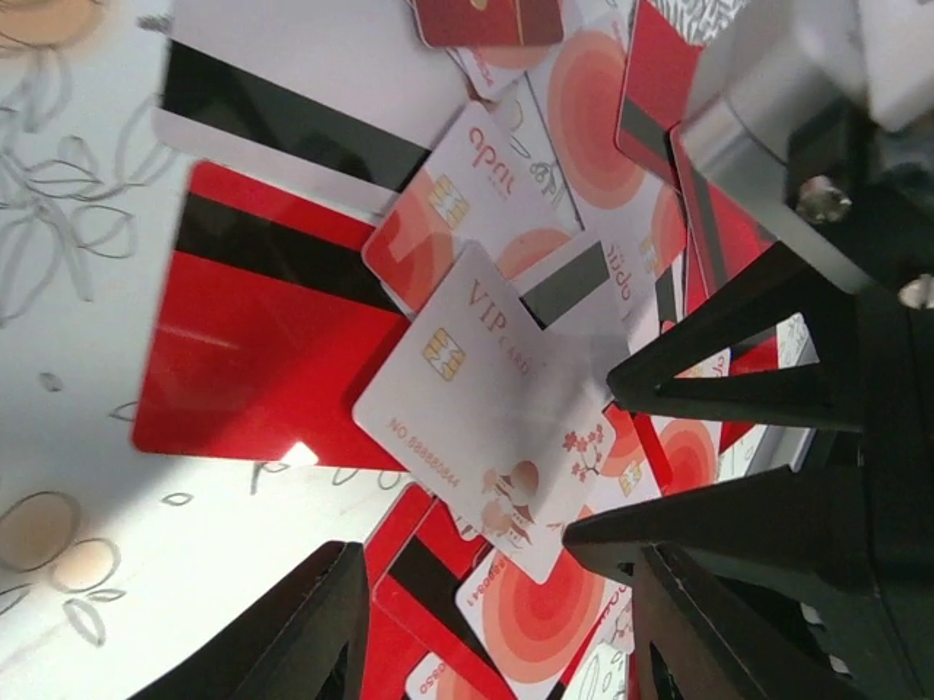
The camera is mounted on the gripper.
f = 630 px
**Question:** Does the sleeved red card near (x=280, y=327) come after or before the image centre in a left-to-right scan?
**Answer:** before

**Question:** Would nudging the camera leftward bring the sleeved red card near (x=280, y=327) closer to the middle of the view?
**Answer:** yes

